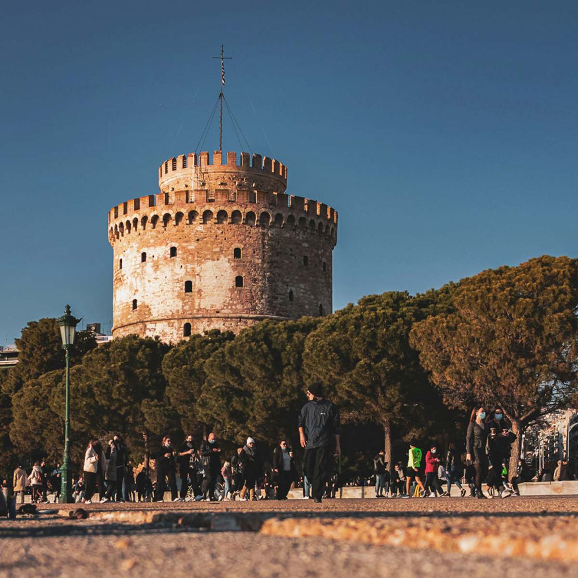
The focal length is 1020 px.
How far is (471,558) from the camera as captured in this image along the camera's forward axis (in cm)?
476

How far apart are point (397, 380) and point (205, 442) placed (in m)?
17.4

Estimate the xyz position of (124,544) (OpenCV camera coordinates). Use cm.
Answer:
(-95, 148, 593)

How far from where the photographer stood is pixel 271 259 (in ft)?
189

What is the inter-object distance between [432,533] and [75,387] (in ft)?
142

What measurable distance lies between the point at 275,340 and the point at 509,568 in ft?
123

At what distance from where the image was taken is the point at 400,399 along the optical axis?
118 ft

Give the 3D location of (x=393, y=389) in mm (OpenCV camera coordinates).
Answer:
(3675, 3536, 36031)

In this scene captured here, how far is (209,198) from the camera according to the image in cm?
5744

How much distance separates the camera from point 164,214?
57.9m

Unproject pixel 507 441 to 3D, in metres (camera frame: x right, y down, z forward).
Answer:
(3.41, 2.38, 15.98)

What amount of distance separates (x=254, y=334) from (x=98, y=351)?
10.3 meters

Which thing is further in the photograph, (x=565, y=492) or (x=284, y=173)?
(x=284, y=173)

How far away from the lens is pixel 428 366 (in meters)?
35.0

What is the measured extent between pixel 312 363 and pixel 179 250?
2080cm

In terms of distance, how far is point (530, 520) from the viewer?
6867mm

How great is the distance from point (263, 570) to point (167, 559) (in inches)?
32.0

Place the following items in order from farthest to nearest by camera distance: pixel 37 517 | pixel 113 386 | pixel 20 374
pixel 20 374 > pixel 113 386 > pixel 37 517

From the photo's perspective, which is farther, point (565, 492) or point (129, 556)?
point (565, 492)

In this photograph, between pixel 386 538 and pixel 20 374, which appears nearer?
pixel 386 538

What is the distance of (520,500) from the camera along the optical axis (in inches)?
594

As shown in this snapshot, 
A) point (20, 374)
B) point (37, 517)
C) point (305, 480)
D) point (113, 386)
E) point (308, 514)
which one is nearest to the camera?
point (308, 514)

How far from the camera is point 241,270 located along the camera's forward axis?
5700 centimetres
